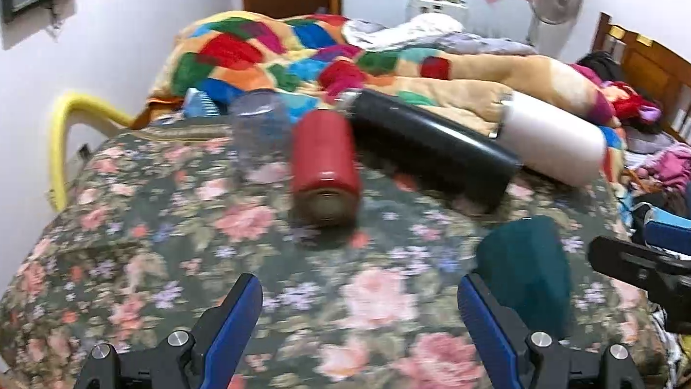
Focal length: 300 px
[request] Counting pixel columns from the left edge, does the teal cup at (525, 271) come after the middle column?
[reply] yes
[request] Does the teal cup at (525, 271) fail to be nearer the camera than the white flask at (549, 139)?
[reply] no
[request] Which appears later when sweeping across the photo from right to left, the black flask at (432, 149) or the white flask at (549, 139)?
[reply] the black flask
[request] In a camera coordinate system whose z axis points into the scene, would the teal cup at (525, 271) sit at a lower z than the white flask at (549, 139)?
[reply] yes
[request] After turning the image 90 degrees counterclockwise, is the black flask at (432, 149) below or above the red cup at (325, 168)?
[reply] above
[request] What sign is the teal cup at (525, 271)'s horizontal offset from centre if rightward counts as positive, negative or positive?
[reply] positive
